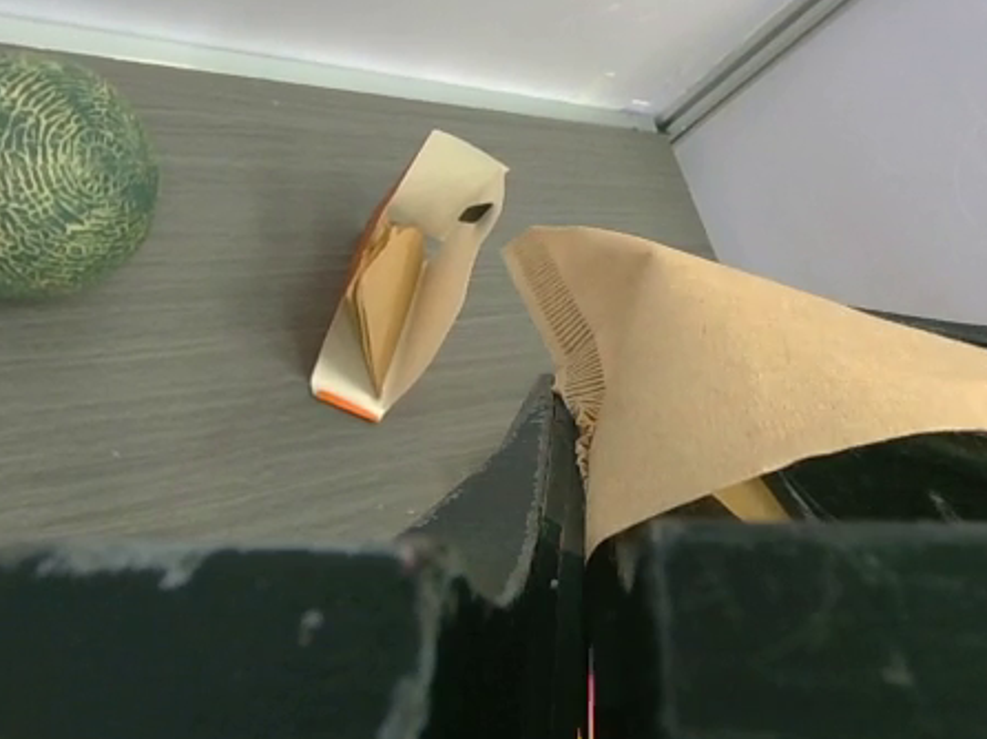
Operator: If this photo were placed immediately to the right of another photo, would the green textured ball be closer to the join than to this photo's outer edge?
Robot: yes
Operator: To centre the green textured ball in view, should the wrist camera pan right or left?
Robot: left
